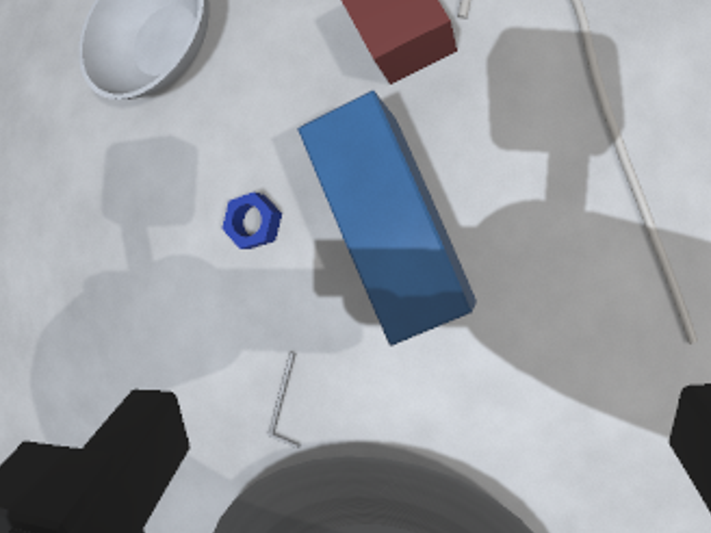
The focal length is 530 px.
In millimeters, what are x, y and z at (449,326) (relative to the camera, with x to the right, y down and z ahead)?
(46, 29, 255)

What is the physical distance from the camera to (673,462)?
8.88 inches

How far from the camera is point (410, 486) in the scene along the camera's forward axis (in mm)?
247

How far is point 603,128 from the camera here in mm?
233

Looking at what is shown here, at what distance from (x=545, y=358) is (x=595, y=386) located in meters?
0.03

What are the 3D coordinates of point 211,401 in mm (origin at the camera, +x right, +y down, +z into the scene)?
(-83, 76, 291)

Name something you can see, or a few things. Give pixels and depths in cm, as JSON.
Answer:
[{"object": "cube", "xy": [399, 20], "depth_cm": 22.0}, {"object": "bowl", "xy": [144, 29], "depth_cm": 29.4}, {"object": "hex key", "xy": [280, 401], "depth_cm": 27.6}, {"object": "block", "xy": [386, 217], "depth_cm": 20.8}, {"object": "nut", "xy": [239, 222], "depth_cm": 27.7}]

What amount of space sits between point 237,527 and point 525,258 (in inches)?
8.42

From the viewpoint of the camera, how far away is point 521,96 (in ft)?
0.80

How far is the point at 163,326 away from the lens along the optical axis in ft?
0.98

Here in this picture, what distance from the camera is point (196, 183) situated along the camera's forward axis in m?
0.29

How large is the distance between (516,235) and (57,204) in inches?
11.28

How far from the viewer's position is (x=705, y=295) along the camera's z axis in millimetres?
221

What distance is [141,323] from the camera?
30.2 cm
